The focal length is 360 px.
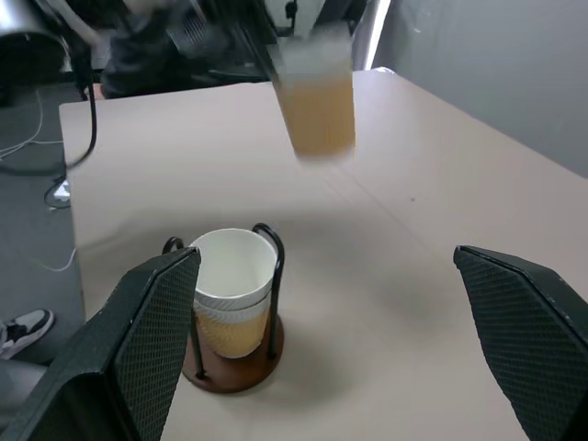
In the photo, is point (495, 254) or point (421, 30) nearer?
point (495, 254)

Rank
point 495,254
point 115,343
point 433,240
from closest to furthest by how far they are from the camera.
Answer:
point 115,343 → point 495,254 → point 433,240

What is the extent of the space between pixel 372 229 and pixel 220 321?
270 mm

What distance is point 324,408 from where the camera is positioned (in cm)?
30.5

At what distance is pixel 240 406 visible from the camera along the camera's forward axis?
30.0cm

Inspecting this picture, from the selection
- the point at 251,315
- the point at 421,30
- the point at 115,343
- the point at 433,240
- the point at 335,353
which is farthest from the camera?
the point at 421,30

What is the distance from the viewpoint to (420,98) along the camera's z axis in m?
0.861

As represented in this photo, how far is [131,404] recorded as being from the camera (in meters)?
0.062

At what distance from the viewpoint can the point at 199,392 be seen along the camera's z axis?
0.306 m

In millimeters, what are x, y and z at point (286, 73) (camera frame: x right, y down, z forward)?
(-2, -100, 243)

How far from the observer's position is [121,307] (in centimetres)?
6.8

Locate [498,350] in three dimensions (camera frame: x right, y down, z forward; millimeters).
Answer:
(49, 29, 85)

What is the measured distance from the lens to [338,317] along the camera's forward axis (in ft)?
1.220

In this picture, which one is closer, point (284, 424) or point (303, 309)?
point (284, 424)

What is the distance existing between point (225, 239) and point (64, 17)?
0.690ft

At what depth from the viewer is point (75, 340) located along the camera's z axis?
0.204 feet

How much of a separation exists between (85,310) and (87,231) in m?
0.120

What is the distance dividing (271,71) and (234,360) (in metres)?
0.240

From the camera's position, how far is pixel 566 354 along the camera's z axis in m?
0.064

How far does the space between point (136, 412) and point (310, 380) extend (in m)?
0.281

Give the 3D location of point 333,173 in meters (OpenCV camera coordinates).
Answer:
(0.069, -0.079, 0.570)

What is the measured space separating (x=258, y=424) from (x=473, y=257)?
258 millimetres
